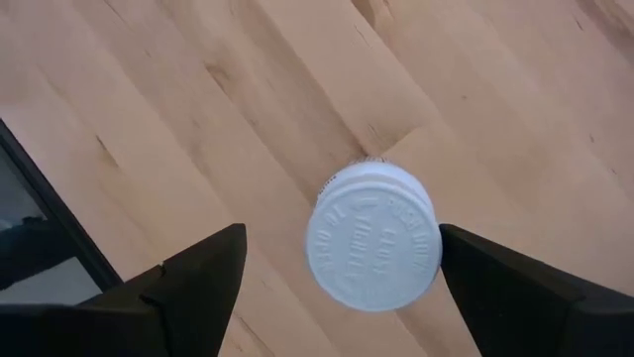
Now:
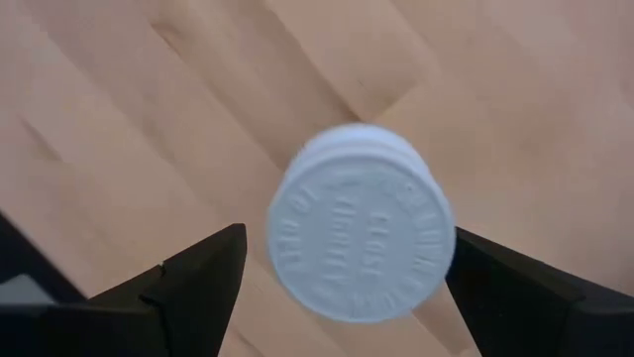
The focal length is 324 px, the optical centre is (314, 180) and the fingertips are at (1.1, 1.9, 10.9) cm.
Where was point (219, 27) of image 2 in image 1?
[260, 73]
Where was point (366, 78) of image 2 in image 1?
[375, 122]
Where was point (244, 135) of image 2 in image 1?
[273, 161]
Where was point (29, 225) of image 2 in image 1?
[84, 218]
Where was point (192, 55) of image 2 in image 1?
[236, 93]
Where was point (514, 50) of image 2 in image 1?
[501, 103]
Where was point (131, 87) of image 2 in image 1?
[183, 115]
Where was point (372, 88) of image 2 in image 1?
[381, 129]
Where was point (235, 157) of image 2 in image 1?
[263, 178]
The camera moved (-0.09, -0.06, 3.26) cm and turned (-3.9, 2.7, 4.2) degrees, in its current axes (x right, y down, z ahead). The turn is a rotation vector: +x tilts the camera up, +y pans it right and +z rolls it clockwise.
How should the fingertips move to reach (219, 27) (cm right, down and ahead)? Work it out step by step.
In image 1: (260, 73)
Lens distortion: small
Corrected for the turn = (260, 73) rotated by (3.9, -2.7, -4.2) degrees = (234, 52)
Shift in y = 52 - 27 = 25 px
Pixels from centre = 52 - 180 = -128 px
Depth = (focal length * move down - pixels from centre * move ahead) / shift = (324 * (-0.06) - (-128) * 3.26) / 25 = (-19.44 - (-417.28)) / 25 = 397.84 / 25 = 15.9 cm
Right of the camera = (x - centre x) * depth / focal length = (219 - 314) * 15.9 / 324 = -4.7 cm
Down from the camera = (y - centre y) * depth / focal length = (27 - 180) * 15.9 / 324 = -7.5 cm
From the fingertips = (right, down, depth) - fingertips = (-4.7, -7.5, 15.9) - (1.1, 1.9, 10.9) = (-5.8, -9.4, 5.0) cm
Would closing now pinch that exact spot? no
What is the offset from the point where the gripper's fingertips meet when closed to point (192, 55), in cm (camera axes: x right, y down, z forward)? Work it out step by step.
In image 1: (236, 93)
Lens distortion: small
Corrected for the turn = (236, 93) rotated by (3.9, -2.7, -4.2) degrees = (211, 74)
Shift in x = 211 - 192 = 19 px
Pixels from centre = 211 - 314 = -103 px
Depth = (focal length * move right - pixels from centre * move ahead) / shift = (324 * (-0.09) - (-103) * 3.26) / 19 = (-29.16 - (-335.78)) / 19 = 306.62 / 19 = 16.1 cm
Right of the camera = (x - centre x) * depth / focal length = (192 - 314) * 16.1 / 324 = -6.1 cm
Down from the camera = (y - centre y) * depth / focal length = (55 - 180) * 16.1 / 324 = -6.2 cm
From the fingertips = (right, down, depth) - fingertips = (-6.1, -6.2, 16.1) - (1.1, 1.9, 10.9) = (-7.2, -8.1, 5.2) cm
Would closing now pinch that exact spot? no
